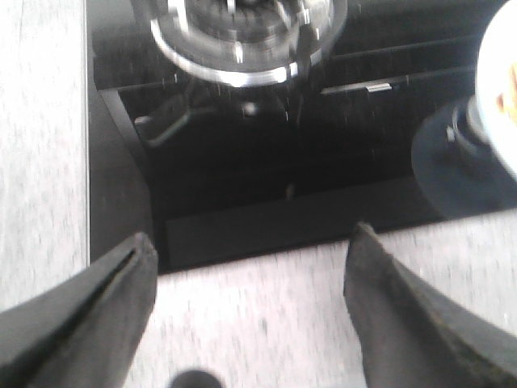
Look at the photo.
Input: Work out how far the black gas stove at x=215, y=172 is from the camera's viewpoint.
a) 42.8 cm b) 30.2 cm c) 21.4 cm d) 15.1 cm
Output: b
